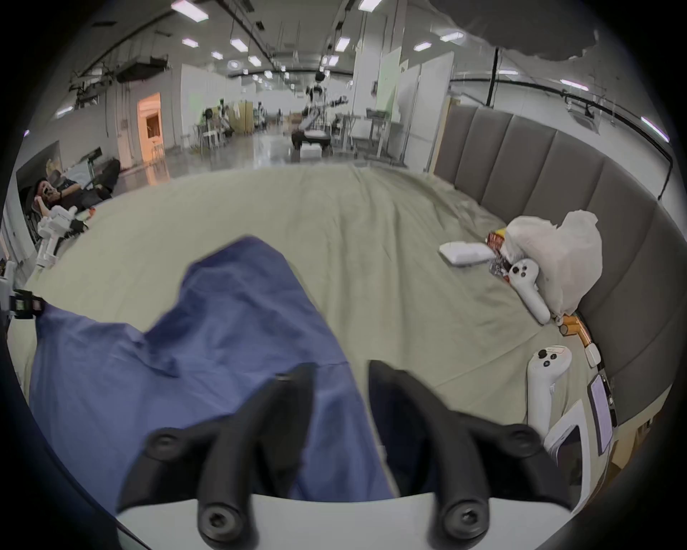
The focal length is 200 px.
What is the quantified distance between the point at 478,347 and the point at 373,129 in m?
4.573

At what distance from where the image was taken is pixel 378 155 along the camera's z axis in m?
3.032

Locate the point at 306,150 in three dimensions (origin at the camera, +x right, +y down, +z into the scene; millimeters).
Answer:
(-562, -1866, 2629)

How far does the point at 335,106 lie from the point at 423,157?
192.5 centimetres

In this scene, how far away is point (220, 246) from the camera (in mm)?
286

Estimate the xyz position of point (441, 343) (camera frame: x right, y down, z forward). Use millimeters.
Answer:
(109, 76, 203)

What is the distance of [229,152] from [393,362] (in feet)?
15.345

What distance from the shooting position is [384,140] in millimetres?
3200

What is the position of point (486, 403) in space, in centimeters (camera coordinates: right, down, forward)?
(15.1, 13.5, 15.2)

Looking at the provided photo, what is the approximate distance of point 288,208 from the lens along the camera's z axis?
39.4cm

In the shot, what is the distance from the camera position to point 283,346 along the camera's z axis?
0.599 feet

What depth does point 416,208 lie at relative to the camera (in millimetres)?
447

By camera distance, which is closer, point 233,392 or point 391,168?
point 233,392

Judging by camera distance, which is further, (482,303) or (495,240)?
(495,240)

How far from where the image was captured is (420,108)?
201.3 cm

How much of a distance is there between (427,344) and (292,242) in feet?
0.783

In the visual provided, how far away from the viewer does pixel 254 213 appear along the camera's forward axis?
0.369m

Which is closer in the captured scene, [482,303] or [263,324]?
[263,324]

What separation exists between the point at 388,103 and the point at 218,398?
3756 millimetres

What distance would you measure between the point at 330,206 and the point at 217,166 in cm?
335.6

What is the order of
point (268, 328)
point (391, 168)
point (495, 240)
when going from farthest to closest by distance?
point (391, 168)
point (495, 240)
point (268, 328)

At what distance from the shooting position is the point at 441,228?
38.8cm

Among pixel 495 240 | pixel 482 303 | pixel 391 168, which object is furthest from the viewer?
pixel 391 168
